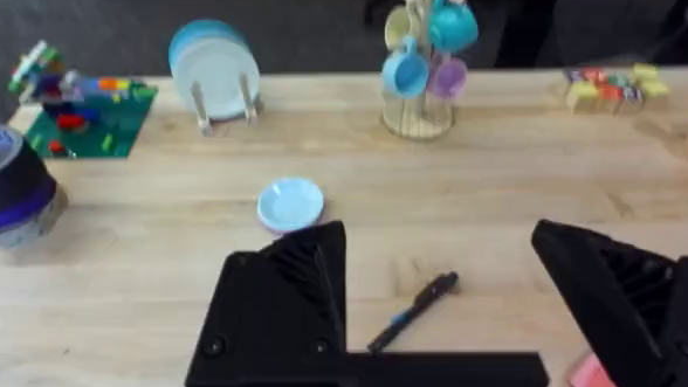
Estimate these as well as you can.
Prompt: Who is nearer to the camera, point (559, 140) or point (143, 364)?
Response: point (143, 364)

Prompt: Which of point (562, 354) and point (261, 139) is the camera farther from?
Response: point (261, 139)

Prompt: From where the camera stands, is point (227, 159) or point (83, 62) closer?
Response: point (227, 159)

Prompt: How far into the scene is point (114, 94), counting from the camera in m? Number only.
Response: 0.602

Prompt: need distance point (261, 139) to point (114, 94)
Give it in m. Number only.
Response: 0.215

